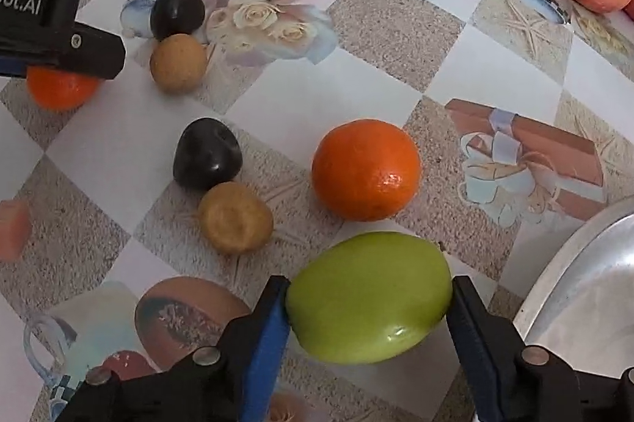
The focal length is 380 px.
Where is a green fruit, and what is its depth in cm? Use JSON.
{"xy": [369, 299], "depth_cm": 9.9}
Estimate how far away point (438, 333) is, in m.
0.129
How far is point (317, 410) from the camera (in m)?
0.112
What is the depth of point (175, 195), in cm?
12.9
